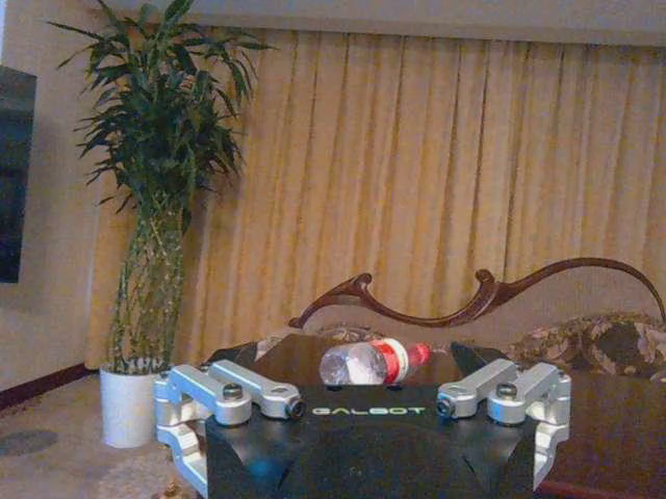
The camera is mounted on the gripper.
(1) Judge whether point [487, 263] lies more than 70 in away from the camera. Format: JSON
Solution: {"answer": true}
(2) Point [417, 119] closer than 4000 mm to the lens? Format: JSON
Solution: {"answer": true}
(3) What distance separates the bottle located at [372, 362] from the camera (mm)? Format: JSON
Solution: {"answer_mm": 510}
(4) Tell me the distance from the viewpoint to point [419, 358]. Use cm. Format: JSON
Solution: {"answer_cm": 60.4}
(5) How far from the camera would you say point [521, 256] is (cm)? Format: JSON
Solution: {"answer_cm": 240.4}
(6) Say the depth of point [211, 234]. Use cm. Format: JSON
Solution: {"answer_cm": 256.5}
